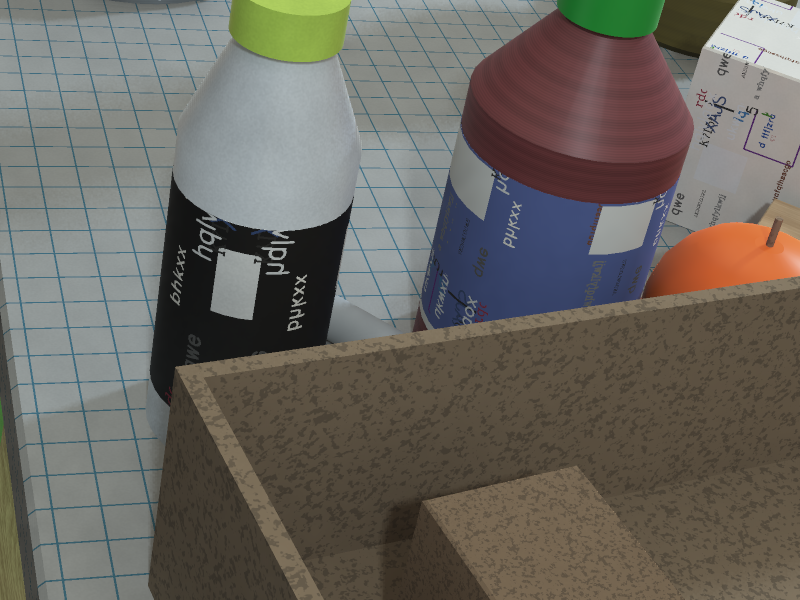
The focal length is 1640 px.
[request] Compute the depth of point (190, 305) in camera coordinates.
[reply] Approx. 44.9cm
[request] What is the depth value of point (521, 350)?
[reply] Approx. 43.5cm
[request] Length of the straight line joining point (718, 17) and point (78, 250)?
[reply] Approx. 33.5cm
[request] Along the viewing direction, how far away is point (78, 250)?
[reply] Approx. 55.1cm
